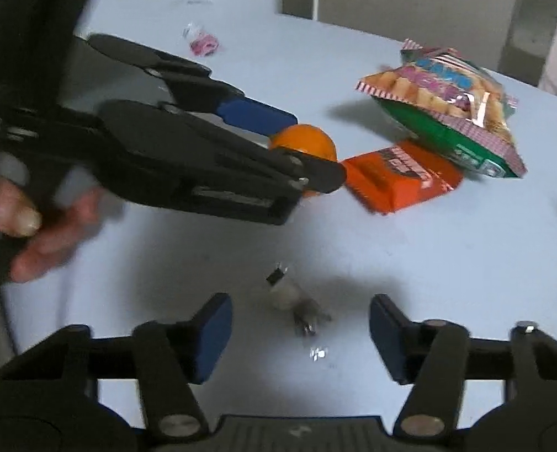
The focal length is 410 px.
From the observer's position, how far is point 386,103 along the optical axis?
0.801 feet

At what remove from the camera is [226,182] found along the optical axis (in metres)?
0.151

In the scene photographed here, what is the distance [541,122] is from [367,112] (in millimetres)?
173

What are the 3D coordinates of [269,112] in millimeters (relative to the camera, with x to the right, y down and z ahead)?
(-6, -69, 244)

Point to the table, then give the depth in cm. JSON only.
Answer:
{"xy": [495, 258], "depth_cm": 22.1}

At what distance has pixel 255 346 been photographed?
190 mm

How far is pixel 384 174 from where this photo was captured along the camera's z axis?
23.7 cm

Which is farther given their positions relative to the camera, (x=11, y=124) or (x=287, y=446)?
(x=11, y=124)

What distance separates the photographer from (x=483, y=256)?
22.3cm

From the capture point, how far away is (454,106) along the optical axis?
0.223m

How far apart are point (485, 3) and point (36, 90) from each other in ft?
1.606

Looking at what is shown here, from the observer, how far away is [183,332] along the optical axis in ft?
0.322

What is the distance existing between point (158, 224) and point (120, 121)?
11.3 centimetres

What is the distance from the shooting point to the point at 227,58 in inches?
15.48

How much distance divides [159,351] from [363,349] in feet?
0.423

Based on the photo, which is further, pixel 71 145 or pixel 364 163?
pixel 364 163

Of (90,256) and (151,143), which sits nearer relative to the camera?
(151,143)

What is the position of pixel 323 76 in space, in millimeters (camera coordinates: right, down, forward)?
(41, -139, 365)
